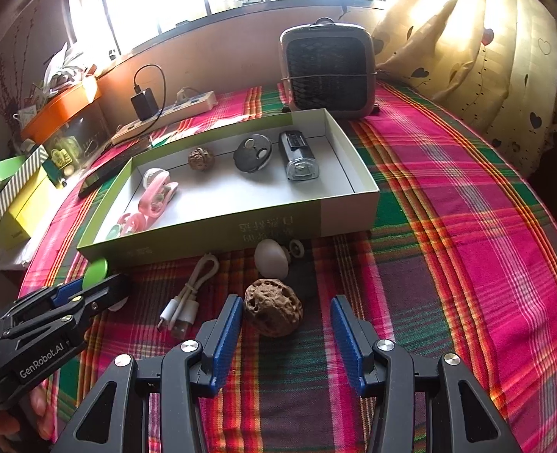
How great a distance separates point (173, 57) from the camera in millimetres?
432

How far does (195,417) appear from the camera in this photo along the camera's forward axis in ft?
0.145

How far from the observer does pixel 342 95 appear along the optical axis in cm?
24.6

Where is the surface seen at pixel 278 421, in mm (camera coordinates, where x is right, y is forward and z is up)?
(-1, 87, -97)

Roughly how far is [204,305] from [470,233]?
0.203 meters

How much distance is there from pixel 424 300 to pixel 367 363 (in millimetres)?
75

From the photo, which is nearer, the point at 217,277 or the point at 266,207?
the point at 266,207

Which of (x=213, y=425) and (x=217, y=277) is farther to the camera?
(x=217, y=277)

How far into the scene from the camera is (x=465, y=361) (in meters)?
0.083

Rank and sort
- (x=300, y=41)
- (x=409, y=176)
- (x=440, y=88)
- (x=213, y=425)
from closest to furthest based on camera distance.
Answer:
(x=213, y=425), (x=409, y=176), (x=300, y=41), (x=440, y=88)

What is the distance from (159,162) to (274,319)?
0.790 feet

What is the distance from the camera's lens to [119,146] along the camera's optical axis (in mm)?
421

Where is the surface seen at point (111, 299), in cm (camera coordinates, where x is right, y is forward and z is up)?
(-11.3, 12.1, -4.7)

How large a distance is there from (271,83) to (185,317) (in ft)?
1.751

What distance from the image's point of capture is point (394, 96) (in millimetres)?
353

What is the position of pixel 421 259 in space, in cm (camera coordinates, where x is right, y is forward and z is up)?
(9.5, 13.3, -2.1)

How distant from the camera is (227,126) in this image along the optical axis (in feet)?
0.766

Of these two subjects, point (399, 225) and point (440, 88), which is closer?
point (399, 225)

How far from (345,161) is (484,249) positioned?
0.454ft

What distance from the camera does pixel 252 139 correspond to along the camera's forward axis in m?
0.210

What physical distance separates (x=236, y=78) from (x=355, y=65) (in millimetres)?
375

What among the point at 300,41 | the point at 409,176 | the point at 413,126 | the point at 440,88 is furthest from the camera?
the point at 440,88

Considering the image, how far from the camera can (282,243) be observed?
0.156 metres
